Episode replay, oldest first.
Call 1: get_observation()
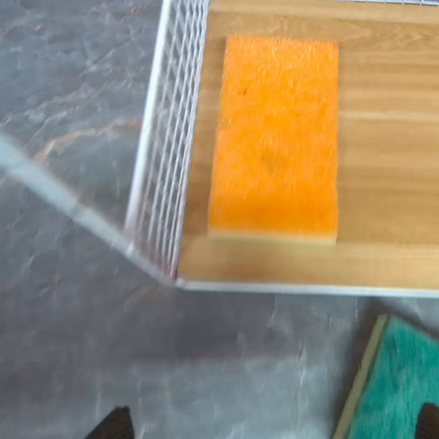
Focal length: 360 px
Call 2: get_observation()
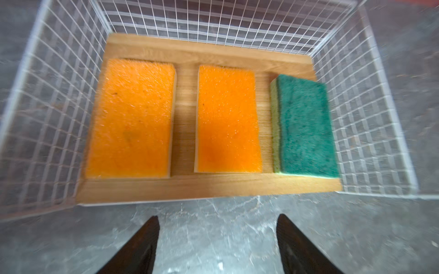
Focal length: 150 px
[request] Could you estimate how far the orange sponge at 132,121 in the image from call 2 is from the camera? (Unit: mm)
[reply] 152mm
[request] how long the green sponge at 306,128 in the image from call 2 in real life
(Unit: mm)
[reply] 115mm
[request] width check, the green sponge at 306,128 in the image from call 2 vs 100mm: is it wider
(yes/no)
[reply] No
